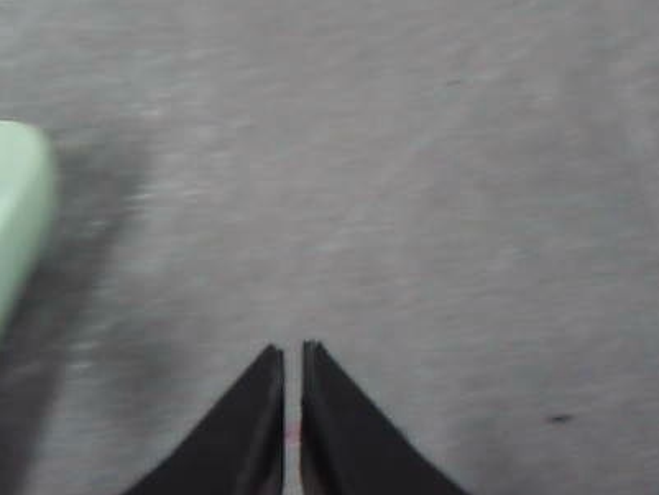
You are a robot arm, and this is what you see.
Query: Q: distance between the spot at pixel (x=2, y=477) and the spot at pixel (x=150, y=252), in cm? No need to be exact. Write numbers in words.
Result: Twelve centimetres
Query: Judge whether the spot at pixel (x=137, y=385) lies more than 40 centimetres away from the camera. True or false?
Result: False
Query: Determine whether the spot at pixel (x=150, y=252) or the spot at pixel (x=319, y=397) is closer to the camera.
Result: The spot at pixel (x=319, y=397)
